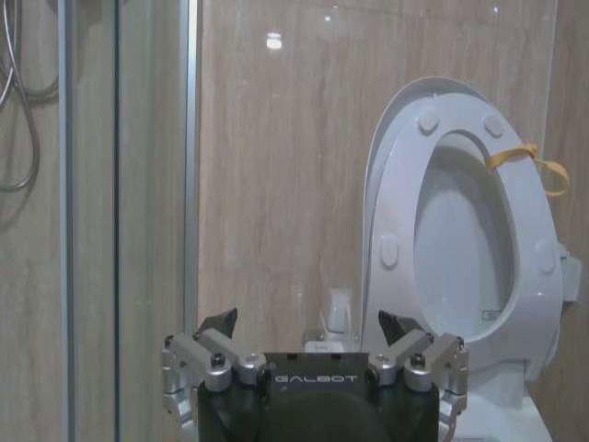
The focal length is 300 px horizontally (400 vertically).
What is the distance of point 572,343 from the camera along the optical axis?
32.16 inches

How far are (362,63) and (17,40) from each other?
0.914 metres

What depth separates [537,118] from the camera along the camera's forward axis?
90.8 centimetres

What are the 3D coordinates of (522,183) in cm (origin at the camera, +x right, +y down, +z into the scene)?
(43.6, -6.0, 55.9)

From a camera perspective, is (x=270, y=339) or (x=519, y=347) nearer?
(x=519, y=347)

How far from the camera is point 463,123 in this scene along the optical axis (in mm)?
570

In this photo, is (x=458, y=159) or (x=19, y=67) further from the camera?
(x=19, y=67)

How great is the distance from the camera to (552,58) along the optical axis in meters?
0.906

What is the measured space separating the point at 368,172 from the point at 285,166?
32.3cm

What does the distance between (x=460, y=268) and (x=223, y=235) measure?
58.6 cm

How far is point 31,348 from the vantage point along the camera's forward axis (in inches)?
31.85

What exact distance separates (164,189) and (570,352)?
113.7 cm

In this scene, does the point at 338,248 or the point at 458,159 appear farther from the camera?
the point at 338,248

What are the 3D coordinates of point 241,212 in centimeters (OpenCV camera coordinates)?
(-14.6, -2.8, 83.0)

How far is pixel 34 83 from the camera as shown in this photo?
2.580 ft

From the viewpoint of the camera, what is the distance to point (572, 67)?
845mm

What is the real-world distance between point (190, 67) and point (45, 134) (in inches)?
16.17

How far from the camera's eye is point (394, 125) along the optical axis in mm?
594

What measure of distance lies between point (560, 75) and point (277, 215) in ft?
2.987

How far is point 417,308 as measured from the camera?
525 millimetres

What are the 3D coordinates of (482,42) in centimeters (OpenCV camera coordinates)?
(57.8, -41.9, 89.6)
